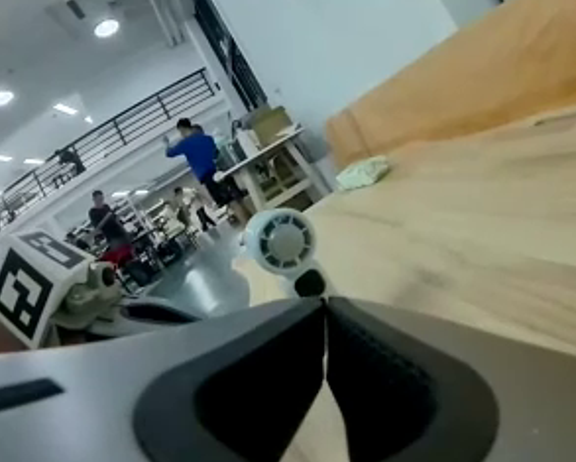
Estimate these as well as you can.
Locate a fan with one point. (Use not visible if it's out of view.)
Answer:
<282, 242>
If I'm looking through this camera, how far away is the spot at pixel <95, 236>? Use meters. No need to be exact. Tell me briefly.
Answer:
Somewhere near 4.7 meters.
what is distance of the spot at pixel <490, 280> to the camera
Use meters. No need to be exact. Tell me briefly.
Answer:
It's roughly 0.3 meters from the lens.
